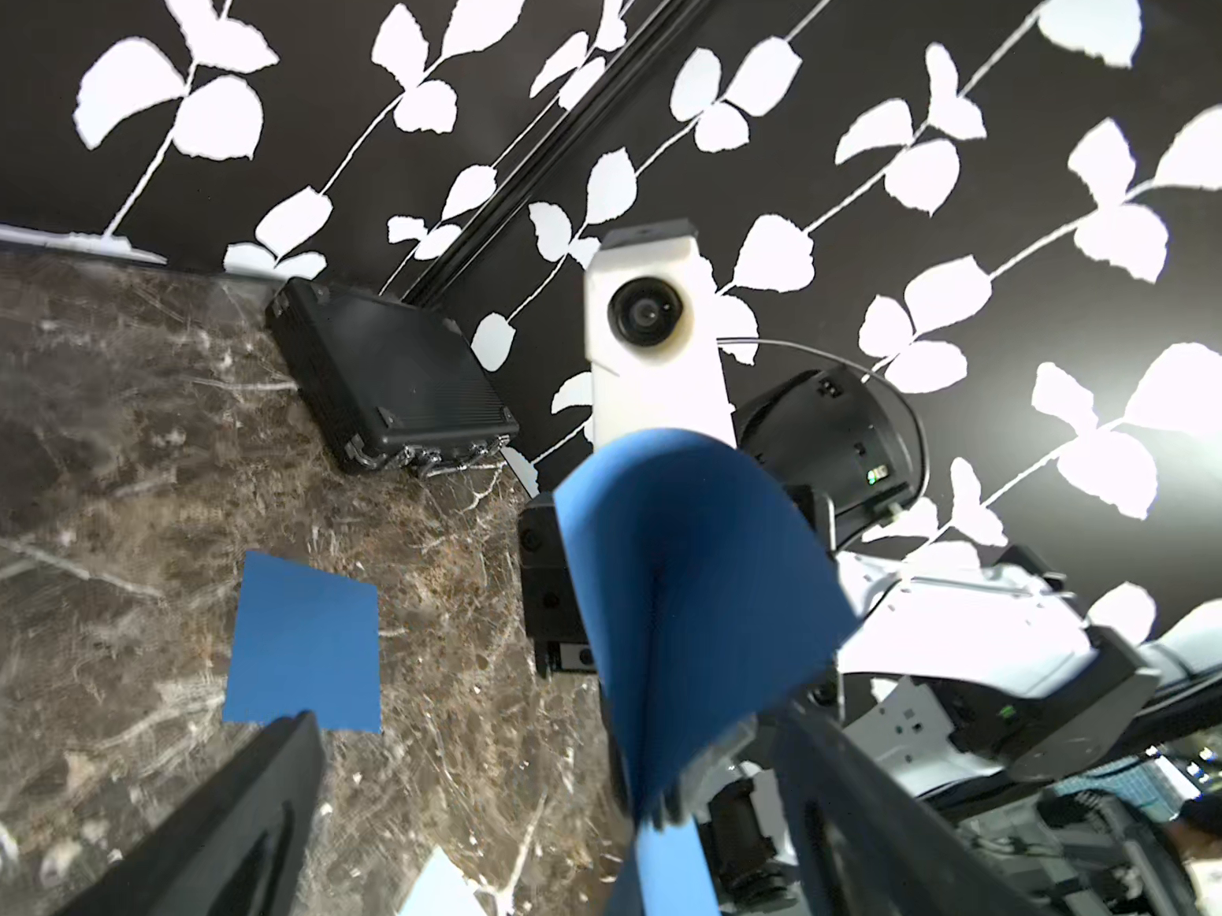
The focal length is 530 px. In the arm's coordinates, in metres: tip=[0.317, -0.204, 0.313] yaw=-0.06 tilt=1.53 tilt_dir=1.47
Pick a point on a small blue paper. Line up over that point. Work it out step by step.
Small blue paper: pixel (306, 616)
Spot straight below the gripper: (547, 736)
Offset right in the image ≈ 0.027 m (measured in the arm's xy plane; from this camera angle, the point appears left of the landing spot)
Offset up in the image ≈ 0.236 m
Image right, in the arm's axes = (cos(yaw), sin(yaw)) = (cos(-0.06), sin(-0.06)) = (0.998, -0.060)
Image up, in the arm's axes = (-sin(yaw), cos(yaw)) = (0.060, 0.998)
Move = offset right * image right + offset up * image up = 0.027 * (0.998, -0.060) + 0.236 * (0.060, 0.998) = (0.041, 0.234) m
New position = tip + move = (0.317, -0.204) + (0.041, 0.234) = (0.358, 0.030) m
Distance to move = sqrt(0.041^2 + 0.234^2) = 0.238 m
Lined up before moving (within 0.02 m)? 0.238 >= 0.02, so no
